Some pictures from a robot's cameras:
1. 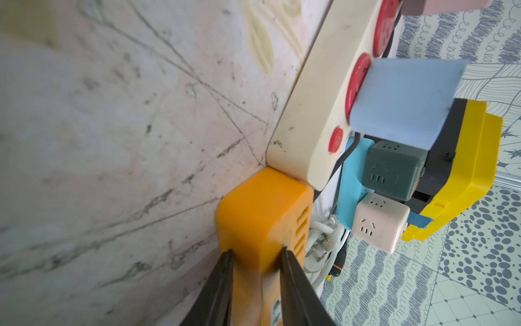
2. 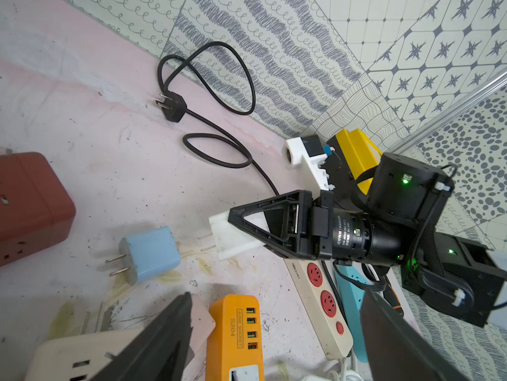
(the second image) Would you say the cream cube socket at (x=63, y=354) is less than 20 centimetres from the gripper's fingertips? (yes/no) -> yes
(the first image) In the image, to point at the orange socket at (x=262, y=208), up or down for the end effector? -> up
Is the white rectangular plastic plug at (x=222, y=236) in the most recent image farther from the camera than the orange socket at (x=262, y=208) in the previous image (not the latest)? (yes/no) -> yes
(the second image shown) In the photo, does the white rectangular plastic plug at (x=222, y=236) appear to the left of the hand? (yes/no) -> yes
